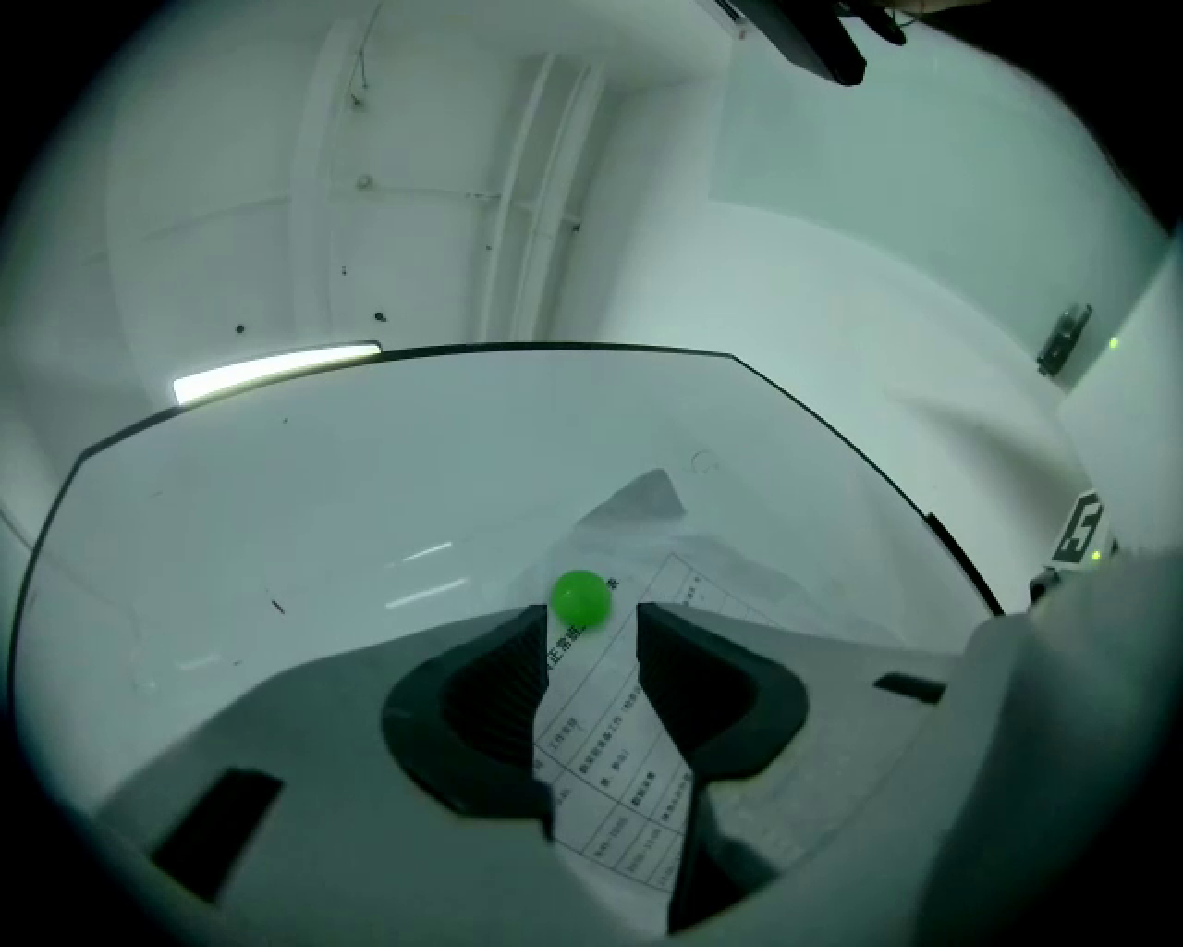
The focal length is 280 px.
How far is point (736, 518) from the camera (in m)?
0.215
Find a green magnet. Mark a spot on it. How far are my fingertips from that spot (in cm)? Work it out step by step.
Where the fingertips would meet: pixel (612, 599), depth ≈ 11.0 cm
Green magnet: pixel (581, 596), depth ≈ 13.4 cm
Ahead = object depth - fingertip depth = 13.4 - 11.0 = 2.4 cm
Right of the fingertips ≈ -1.4 cm
Down from the fingertips ≈ 1.0 cm
Total distance = √(ahead² + right² + down²) = √(2.4² + (-1.4)² + 1.0²) = 3.0 cm
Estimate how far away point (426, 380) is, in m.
0.247
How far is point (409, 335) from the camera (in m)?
1.748
